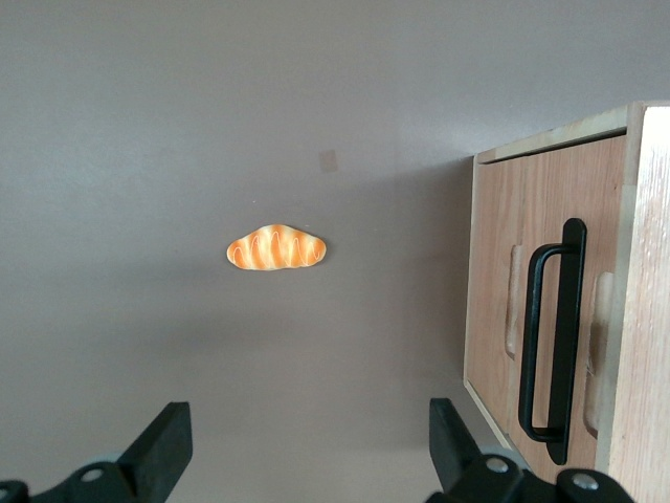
(1) Lateral offset direction of the top drawer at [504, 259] relative to the TCP: left or right?
Solution: right
(2) Does reaching the croissant mean moving the hand left or right?
Solution: left
(3) How much more forward travel do the fingers need to be level with the croissant (centimeters)?
Solution: 39.5
